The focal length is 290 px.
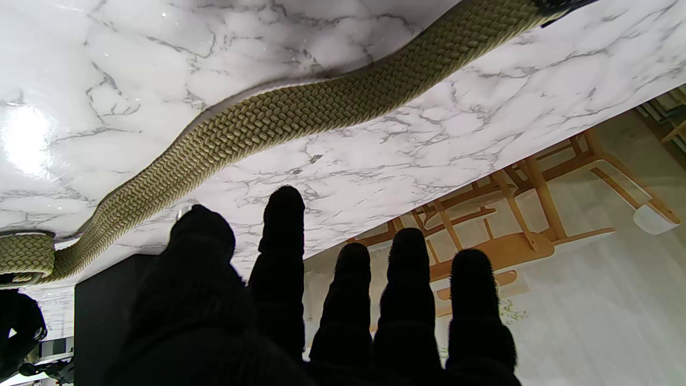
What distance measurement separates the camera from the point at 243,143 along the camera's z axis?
174 mm

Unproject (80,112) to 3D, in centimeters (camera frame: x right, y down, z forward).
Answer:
(-13.5, -4.9, 15.2)

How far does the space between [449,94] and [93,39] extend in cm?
21.6

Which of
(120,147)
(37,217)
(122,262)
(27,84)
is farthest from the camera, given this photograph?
(122,262)

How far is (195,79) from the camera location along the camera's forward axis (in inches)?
6.00

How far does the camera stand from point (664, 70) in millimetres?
271

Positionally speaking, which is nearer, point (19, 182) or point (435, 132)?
point (19, 182)

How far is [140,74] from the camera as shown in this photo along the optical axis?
0.142 meters

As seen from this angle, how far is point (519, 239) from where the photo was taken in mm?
547

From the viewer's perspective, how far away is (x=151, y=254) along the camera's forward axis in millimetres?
369

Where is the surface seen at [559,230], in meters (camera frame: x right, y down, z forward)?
(0.400, 0.045, 0.521)

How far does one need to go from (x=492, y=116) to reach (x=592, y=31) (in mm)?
88

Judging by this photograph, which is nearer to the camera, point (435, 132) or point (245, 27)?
point (245, 27)

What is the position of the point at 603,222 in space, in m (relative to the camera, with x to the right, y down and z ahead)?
(0.457, 0.030, 0.495)

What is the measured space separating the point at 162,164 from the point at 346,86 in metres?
0.132

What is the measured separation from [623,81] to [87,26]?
1.336 ft

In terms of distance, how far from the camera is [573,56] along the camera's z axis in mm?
217

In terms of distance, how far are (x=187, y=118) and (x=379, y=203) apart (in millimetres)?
289

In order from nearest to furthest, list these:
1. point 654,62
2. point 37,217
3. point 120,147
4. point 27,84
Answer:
point 27,84 → point 120,147 → point 37,217 → point 654,62

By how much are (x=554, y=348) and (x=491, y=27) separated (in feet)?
1.751

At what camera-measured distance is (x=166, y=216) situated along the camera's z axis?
287 millimetres

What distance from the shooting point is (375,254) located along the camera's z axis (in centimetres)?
67.3

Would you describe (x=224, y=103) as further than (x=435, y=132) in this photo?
No
